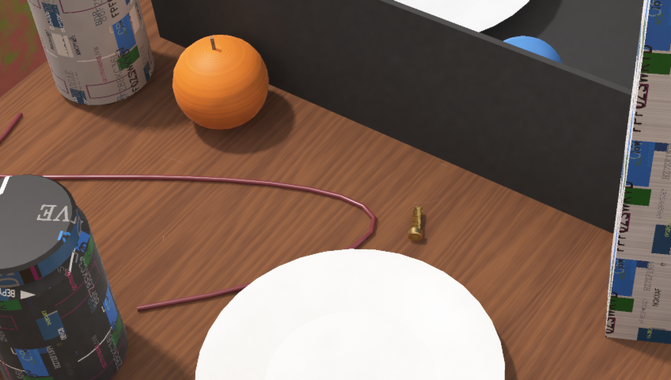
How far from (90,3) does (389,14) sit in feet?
0.675

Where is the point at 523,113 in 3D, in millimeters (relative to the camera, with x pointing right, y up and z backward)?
(115, 47, -759)

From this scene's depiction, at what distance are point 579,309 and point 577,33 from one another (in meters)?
0.248

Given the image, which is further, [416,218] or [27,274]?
[416,218]

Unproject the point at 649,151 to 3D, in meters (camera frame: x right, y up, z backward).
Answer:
(0.155, 0.019, -0.613)

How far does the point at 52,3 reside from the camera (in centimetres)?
82.8

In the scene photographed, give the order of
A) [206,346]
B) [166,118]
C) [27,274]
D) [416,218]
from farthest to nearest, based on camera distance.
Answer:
[166,118], [416,218], [206,346], [27,274]

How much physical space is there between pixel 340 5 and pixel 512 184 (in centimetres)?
16.0

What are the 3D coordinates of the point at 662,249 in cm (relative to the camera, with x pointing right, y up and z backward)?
(17.5, -3.2, -66.5)

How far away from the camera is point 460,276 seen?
0.771 meters

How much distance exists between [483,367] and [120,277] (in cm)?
24.1

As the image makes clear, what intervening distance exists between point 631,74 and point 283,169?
25.4cm

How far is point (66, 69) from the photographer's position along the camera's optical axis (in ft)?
2.868

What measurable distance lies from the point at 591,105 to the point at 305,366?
22.5 cm

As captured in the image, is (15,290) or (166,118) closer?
(15,290)

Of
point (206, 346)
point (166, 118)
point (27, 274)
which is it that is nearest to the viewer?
point (27, 274)

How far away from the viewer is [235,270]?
78.9 cm

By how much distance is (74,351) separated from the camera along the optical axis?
0.694 metres

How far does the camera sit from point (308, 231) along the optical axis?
31.72 inches

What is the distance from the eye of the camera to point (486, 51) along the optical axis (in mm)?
742

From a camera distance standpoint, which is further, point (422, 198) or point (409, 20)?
point (422, 198)

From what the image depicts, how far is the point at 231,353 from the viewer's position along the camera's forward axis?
731mm

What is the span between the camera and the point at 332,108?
2.875 ft
